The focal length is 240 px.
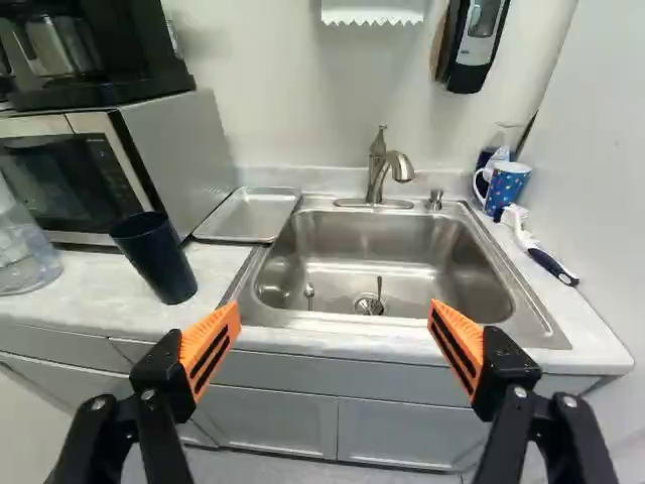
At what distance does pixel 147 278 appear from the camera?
0.432 metres

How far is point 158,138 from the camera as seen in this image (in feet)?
1.641

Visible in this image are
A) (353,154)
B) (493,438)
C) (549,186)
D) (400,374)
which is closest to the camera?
(493,438)

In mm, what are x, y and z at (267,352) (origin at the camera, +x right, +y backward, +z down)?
(-119, -443, 185)

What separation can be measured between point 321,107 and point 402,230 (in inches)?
18.24

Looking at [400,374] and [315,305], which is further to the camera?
[315,305]

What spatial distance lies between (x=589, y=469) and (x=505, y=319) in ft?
1.554

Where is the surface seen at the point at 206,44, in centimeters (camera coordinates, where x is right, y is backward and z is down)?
(-35.6, -66.5, -58.5)

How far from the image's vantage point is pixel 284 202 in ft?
2.695

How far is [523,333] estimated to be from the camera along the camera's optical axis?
42.0cm

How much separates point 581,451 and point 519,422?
1.9cm

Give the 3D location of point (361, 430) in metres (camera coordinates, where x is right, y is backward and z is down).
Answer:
(0.081, -0.663, 0.494)

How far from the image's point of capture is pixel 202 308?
18.61 inches

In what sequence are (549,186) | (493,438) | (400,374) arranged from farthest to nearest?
(549,186) → (400,374) → (493,438)

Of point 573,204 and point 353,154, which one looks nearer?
point 573,204

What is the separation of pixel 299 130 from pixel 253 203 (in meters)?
0.286

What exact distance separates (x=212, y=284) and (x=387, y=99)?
2.319 feet

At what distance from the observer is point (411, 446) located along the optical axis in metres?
0.716

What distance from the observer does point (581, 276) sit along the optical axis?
0.491 meters

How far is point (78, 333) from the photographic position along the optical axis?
468mm

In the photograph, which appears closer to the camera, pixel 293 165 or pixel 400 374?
pixel 400 374

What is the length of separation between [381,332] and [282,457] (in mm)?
908

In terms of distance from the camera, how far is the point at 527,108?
2.245 ft
